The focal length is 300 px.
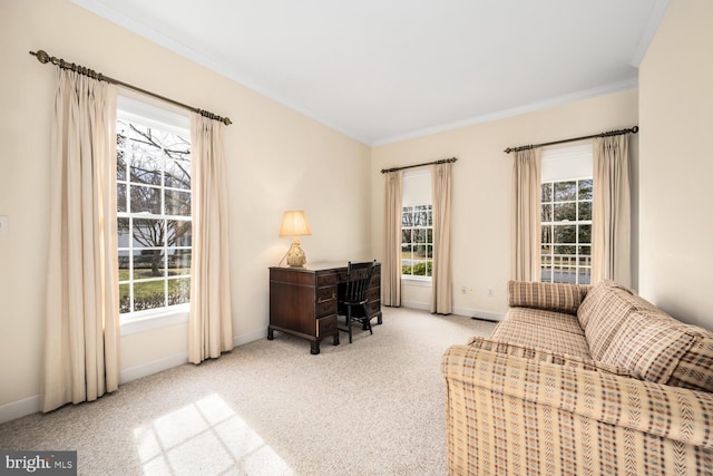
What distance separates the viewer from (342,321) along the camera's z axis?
4207 mm

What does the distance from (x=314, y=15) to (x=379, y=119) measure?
7.14 feet

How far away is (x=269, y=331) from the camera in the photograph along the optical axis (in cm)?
344

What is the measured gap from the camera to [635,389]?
3.07 feet

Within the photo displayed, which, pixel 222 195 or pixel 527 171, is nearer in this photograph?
pixel 222 195

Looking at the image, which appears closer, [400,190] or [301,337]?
[301,337]

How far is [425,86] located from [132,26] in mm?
2846

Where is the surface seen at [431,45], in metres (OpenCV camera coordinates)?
(0.70, -1.79, 2.74)

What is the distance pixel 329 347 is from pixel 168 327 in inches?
61.4

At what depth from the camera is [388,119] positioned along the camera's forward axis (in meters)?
4.45

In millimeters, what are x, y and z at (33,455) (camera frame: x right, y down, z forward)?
(-1725, 1162, 1580)

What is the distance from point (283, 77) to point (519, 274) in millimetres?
3782

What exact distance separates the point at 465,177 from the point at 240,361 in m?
3.83

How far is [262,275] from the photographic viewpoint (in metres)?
3.49

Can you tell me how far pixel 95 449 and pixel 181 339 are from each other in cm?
117

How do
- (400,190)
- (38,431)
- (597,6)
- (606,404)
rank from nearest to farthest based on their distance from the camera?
(606,404) → (38,431) → (597,6) → (400,190)

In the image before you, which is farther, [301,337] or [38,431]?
[301,337]

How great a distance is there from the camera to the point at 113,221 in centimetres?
228

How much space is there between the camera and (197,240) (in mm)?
2783

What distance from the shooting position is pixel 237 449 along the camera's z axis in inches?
65.7

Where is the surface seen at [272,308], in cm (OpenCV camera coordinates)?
(-99, 83, 348)

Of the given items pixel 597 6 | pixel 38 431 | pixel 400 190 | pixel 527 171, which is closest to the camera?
pixel 38 431

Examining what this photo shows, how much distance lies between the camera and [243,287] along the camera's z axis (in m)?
3.29
